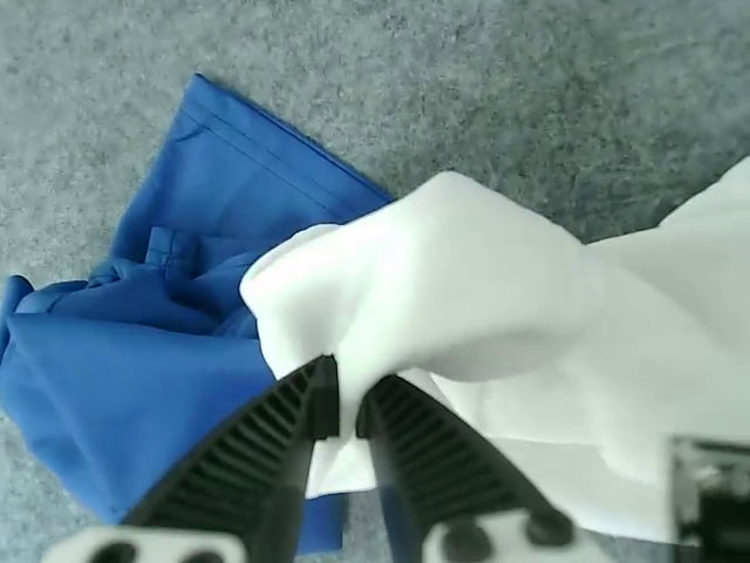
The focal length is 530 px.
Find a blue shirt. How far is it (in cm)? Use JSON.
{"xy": [142, 340], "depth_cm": 16.2}
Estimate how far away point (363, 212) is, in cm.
21.6
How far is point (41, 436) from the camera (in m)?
0.17
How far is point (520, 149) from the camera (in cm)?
20.4
